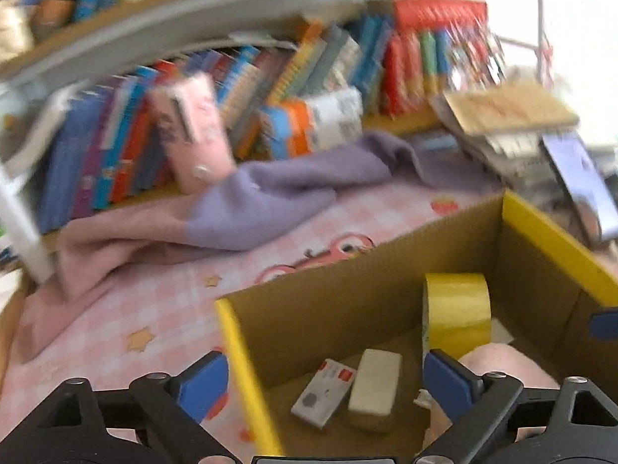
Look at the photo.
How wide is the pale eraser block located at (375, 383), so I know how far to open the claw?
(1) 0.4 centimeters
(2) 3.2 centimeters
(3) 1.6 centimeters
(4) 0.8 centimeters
2
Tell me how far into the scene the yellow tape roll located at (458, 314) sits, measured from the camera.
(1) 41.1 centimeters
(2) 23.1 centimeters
2
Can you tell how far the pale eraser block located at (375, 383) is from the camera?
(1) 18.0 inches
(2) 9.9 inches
2
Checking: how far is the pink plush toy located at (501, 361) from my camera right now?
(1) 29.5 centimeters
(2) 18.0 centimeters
2
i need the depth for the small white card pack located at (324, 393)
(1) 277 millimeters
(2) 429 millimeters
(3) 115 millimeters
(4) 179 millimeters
1
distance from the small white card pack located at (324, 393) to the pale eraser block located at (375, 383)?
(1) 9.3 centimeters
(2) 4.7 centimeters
2
